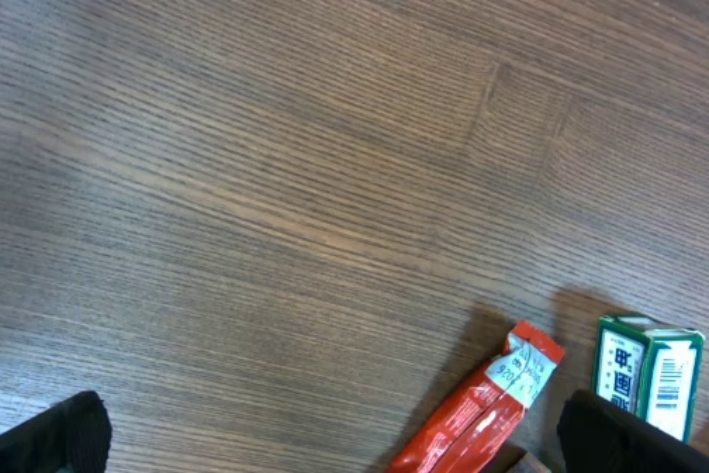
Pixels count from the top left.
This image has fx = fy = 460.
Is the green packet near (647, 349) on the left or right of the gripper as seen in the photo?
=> Right
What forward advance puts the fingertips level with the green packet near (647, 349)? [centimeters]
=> 7.9 centimetres
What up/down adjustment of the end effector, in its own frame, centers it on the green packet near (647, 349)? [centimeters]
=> Down 4.5 centimetres
